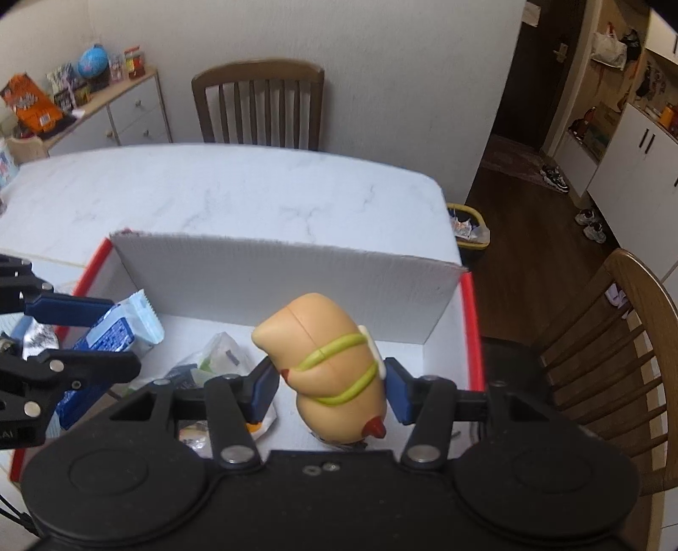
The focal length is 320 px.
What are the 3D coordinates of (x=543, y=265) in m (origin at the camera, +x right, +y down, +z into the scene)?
(1.131, -0.129, 1.412)

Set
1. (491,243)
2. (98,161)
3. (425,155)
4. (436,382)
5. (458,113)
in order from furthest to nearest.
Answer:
1. (491,243)
2. (425,155)
3. (458,113)
4. (98,161)
5. (436,382)

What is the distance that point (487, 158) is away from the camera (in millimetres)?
2001

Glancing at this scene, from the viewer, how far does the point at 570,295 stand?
1298 millimetres

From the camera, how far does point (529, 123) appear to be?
2066mm

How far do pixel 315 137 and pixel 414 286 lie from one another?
3.171ft

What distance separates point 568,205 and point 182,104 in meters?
2.49

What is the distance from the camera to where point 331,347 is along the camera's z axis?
0.394 feet

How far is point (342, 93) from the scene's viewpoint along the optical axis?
92.4 cm

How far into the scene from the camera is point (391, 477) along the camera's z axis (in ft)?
0.16

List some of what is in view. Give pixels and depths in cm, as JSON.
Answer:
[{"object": "white marble table", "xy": [237, 191], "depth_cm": 40.9}]

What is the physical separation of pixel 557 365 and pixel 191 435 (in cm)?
72.2

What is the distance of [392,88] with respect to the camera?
34.60 inches

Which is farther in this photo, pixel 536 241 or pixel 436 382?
pixel 536 241

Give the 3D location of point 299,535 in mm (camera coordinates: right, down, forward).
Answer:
(-5, 36, 35)

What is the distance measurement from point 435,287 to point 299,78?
93.8cm

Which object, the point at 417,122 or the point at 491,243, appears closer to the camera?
the point at 417,122

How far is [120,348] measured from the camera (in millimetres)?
130
